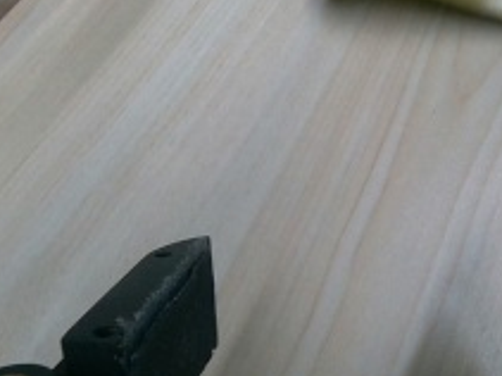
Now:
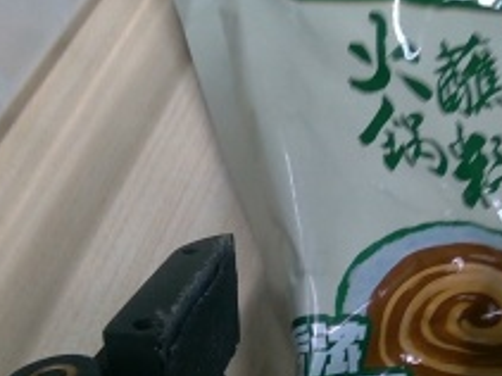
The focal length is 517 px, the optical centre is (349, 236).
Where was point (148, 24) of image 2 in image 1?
out of view
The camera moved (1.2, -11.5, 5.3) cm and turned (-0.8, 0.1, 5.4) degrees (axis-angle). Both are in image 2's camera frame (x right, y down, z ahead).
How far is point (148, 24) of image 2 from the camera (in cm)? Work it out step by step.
Match in image 1: out of view, so can't triangulate
Depth by eye ~ 13.6 cm
